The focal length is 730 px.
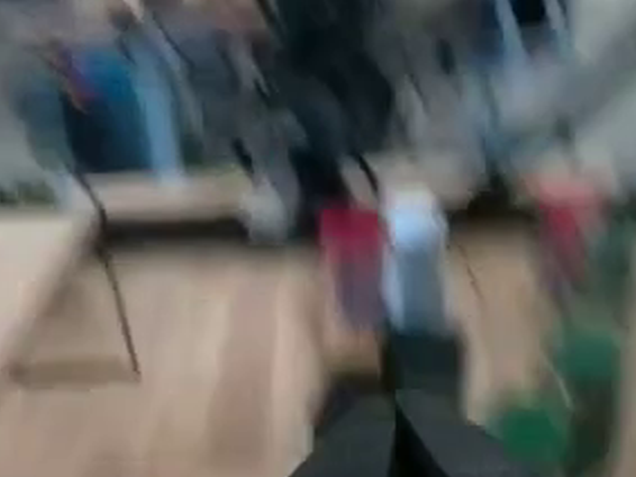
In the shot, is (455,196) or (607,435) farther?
(455,196)

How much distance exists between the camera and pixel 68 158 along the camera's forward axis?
2.66 meters

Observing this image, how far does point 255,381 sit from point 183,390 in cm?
5.6

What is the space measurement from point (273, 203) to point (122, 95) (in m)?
1.84

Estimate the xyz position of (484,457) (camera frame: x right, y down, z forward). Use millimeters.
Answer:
(18, 24, 78)

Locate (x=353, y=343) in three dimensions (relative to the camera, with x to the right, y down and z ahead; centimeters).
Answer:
(3.0, 8.7, 60.0)

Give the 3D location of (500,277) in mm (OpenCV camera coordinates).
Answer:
(169, 37, 671)

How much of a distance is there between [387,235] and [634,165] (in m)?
0.37

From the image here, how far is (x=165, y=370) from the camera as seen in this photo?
1.930ft

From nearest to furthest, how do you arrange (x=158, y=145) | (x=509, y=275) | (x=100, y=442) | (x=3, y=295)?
1. (x=3, y=295)
2. (x=100, y=442)
3. (x=509, y=275)
4. (x=158, y=145)

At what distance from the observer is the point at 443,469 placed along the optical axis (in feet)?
0.26

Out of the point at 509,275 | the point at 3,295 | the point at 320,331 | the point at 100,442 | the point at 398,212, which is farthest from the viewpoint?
the point at 509,275

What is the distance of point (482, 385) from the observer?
53.9 centimetres

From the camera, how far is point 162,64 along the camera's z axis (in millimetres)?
2401

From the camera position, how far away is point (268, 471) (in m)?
0.48

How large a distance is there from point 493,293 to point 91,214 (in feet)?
1.14

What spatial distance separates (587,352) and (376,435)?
352 mm

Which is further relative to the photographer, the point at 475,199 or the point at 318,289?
the point at 475,199

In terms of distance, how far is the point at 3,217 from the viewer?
1.698ft

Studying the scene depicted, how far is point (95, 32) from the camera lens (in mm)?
2430

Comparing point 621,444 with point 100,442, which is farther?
point 100,442

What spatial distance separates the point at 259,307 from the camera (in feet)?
2.16

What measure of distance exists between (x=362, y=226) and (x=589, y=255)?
186 mm
